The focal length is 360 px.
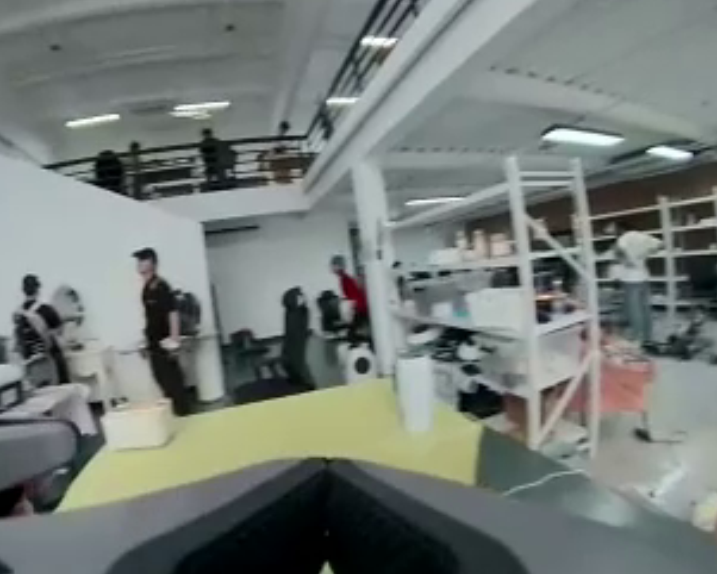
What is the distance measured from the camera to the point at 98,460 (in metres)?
0.922

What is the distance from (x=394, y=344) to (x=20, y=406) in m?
3.211

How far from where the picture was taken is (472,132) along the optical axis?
13.047ft

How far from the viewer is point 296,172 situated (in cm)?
605.4

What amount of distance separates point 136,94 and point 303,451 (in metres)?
9.024

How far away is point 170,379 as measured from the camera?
3.139 m

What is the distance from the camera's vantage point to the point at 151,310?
3.082m

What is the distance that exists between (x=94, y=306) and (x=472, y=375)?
13.124 feet

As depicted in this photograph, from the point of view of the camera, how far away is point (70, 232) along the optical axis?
3.404 meters

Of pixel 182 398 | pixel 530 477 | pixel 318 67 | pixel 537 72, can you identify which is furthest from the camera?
pixel 318 67

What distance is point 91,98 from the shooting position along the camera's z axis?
6342mm

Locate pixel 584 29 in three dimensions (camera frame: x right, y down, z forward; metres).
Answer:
(1.568, -1.743, 1.940)

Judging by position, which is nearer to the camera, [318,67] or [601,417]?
[601,417]

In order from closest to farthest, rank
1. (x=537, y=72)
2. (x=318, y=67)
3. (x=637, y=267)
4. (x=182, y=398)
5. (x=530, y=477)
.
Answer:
(x=530, y=477) → (x=537, y=72) → (x=182, y=398) → (x=637, y=267) → (x=318, y=67)

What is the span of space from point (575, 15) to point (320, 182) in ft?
12.451

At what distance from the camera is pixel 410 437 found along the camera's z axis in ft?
3.198

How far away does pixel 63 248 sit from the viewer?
11.058ft

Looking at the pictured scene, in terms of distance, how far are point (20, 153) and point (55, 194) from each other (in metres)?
4.331

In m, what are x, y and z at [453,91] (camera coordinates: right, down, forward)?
(0.675, -1.355, 2.298)

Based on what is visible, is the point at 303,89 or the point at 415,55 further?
the point at 303,89

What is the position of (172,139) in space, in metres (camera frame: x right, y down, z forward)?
(-4.464, -3.606, 7.701)

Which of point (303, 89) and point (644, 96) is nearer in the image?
point (644, 96)

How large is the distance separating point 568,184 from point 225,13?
21.069 ft
